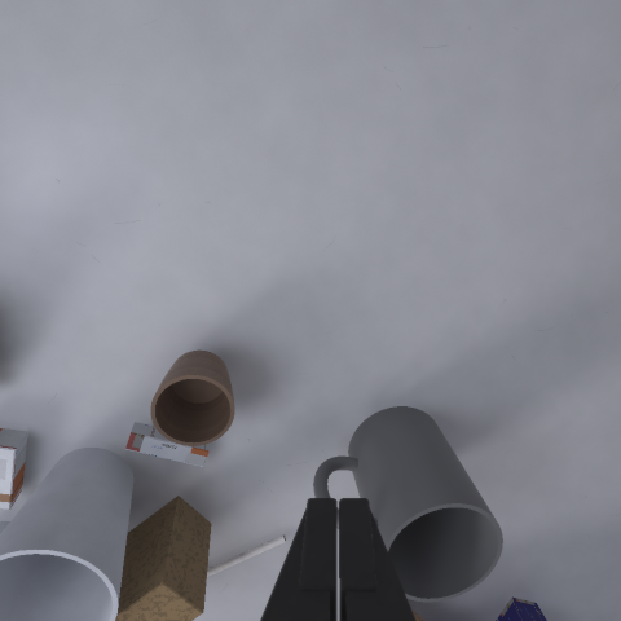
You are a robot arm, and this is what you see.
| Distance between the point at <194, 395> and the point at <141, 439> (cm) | 4.9 cm |
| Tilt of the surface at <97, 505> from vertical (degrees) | 7 deg |
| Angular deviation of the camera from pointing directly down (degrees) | 21 deg |
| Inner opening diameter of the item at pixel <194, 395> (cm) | 4.7 cm |
